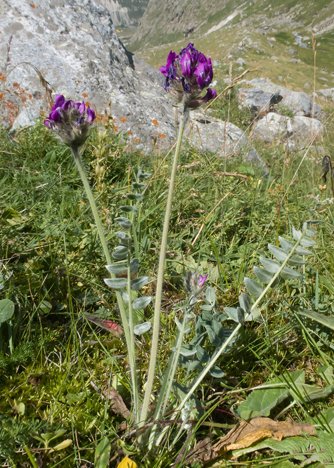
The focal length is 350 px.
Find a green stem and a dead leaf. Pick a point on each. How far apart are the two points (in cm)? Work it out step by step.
Green stem: at (161, 276), depth ≈ 16.5 cm
Dead leaf: at (248, 437), depth ≈ 18.0 cm
Offset across the image ≈ 9.4 cm
Depth offset = 18.0 - 16.5 = 1.5 cm
Distance = sqrt(offset across the image^2 + depth offset^2) = sqrt(9.4^2 + 1.5^2) = 9.5 cm
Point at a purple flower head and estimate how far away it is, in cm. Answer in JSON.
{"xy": [188, 76], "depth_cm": 16.6}
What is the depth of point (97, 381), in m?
0.21
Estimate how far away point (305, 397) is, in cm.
20.1
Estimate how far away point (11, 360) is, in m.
0.20
